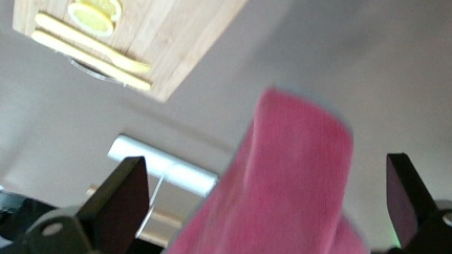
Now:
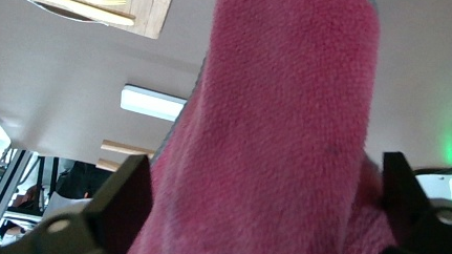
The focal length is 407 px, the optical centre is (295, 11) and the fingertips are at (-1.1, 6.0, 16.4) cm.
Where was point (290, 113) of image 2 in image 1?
[301, 196]
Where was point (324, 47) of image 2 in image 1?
[322, 159]
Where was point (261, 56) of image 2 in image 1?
[284, 159]
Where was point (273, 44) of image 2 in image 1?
[292, 152]
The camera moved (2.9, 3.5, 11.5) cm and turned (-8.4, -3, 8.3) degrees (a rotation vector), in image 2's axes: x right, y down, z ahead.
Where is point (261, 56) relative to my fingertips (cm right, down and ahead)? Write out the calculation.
Match in image 1: (284, 159)
Lens distortion: small
Corrected for the turn = (284, 159) rotated by (8.4, 3, -8.3) degrees = (322, 93)
Disparity in x = 322 − 261 = 61 px
Pixels from centre = 322 − 295 = 27 px
Depth = (focal length × move right − pixels from centre × move ahead) / disparity = (407 × 2.9 − 27 × 11.5) / 61 = (1180.3 − 310.5) / 61 = 869.8 / 61 = 14.3 cm
Right of the camera = (x − centre x) × depth / focal length = (261 − 295) × 14.3 / 407 = -1.2 cm
Down from the camera = (y − centre y) × depth / focal length = (56 − 11) × 14.3 / 407 = 1.6 cm
Offset = (right, down, depth) − fingertips = (-1.2, 1.6, 14.3) − (-1.1, 6.0, 16.4) = (-0.1, -4.4, -2.1) cm
Between the fingers? no
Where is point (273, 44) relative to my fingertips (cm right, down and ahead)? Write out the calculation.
Match in image 1: (292, 152)
Lens distortion: small
Corrected for the turn = (292, 152) rotated by (8.4, 3, -8.3) degrees = (328, 86)
Disparity in x = 328 − 273 = 55 px
Pixels from centre = 328 − 295 = 33 px
Depth = (focal length × move right − pixels from centre × move ahead) / disparity = (407 × 2.9 − 33 × 11.5) / 55 = (1180.3 − 379.5) / 55 = 800.8 / 55 = 14.6 cm
Right of the camera = (x − centre x) × depth / focal length = (273 − 295) × 14.6 / 407 = -0.8 cm
Down from the camera = (y − centre y) × depth / focal length = (44 − 11) × 14.6 / 407 = 1.2 cm
Offset = (right, down, depth) − fingertips = (-0.8, 1.2, 14.6) − (-1.1, 6.0, 16.4) = (0.3, -4.8, -1.8) cm
Between the fingers? no
